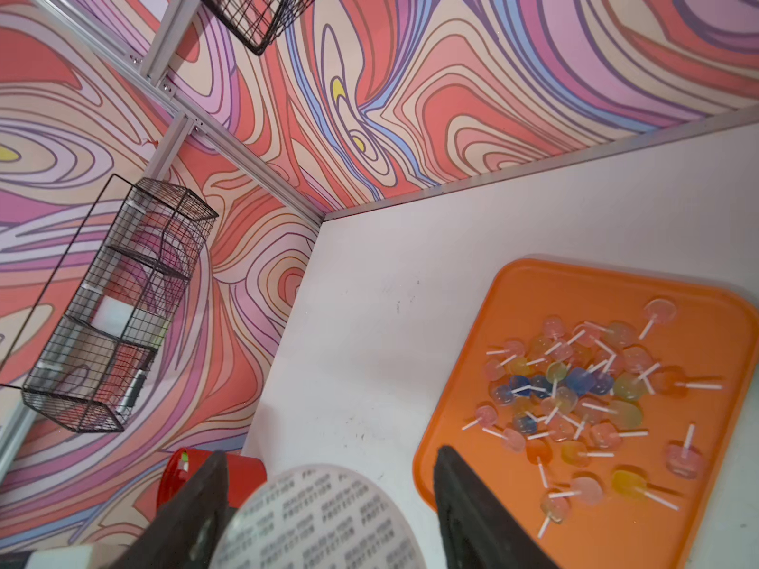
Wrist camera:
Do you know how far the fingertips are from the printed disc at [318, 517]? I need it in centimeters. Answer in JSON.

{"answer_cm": 1.6}

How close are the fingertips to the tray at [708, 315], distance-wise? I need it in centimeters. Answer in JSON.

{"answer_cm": 38.5}

